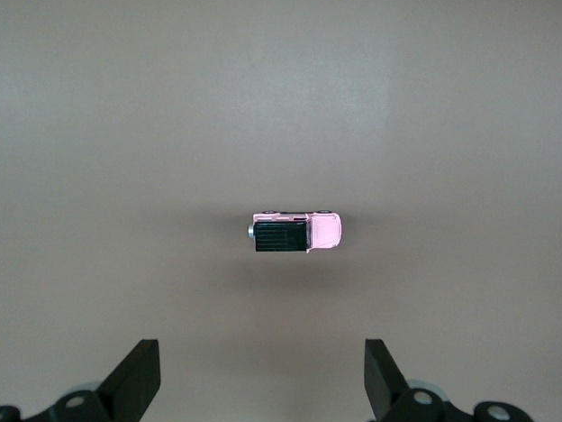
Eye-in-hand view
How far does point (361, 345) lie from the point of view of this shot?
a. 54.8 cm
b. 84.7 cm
a
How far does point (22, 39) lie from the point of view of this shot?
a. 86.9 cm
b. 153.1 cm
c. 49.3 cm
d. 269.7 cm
c
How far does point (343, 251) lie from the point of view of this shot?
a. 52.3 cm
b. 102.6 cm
a
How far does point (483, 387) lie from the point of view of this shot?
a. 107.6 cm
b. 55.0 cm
b
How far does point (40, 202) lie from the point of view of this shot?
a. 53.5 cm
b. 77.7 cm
a
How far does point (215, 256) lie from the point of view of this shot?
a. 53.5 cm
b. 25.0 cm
a
